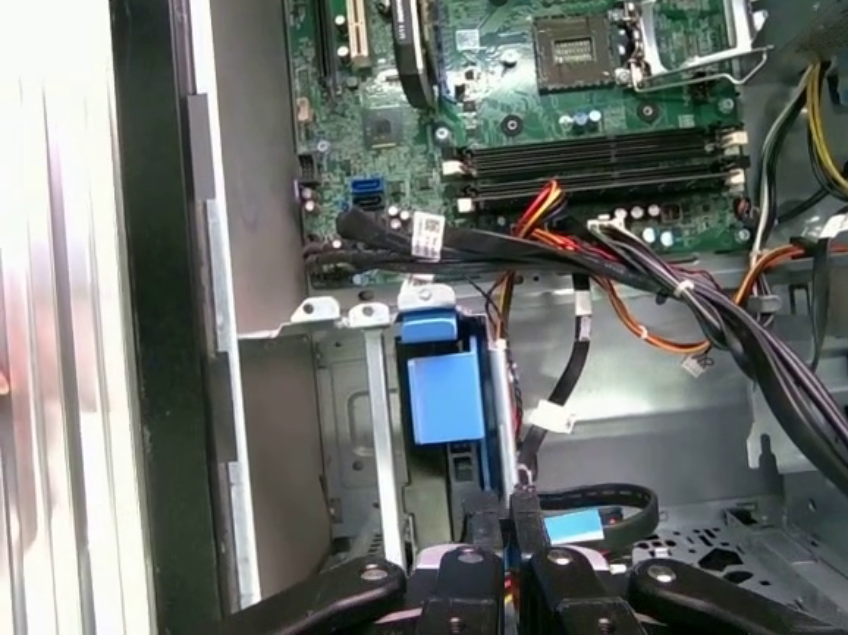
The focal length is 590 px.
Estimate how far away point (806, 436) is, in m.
0.204
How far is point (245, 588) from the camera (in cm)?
16.5
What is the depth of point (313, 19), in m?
0.320
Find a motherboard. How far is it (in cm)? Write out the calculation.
Pixel: (474, 66)
Endpoints: (294, 92), (735, 92)
Size in the image = 735 − 294 = 441 px
Physical size ≈ 24.2 cm
Distance = focal length × physical size / size in the image = 590 × 24.2 / 441 = 32.4 cm
